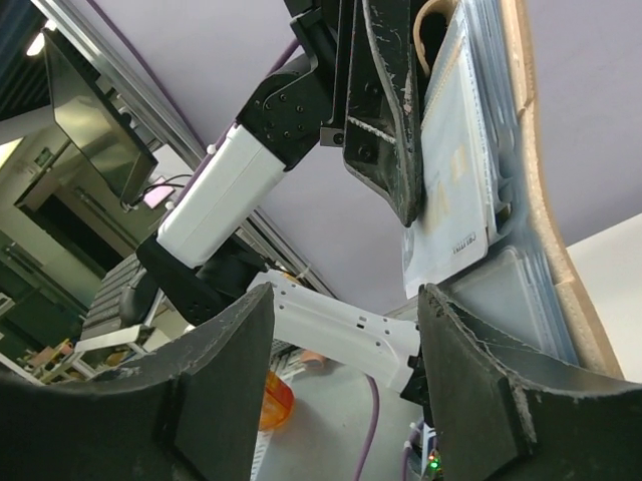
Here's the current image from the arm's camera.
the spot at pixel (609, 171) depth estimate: 0.607 m
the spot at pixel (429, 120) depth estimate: 0.146 m
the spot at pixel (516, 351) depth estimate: 0.084 m
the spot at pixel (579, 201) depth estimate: 0.642 m
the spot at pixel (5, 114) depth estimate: 4.059 m
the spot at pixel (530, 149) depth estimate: 0.102 m
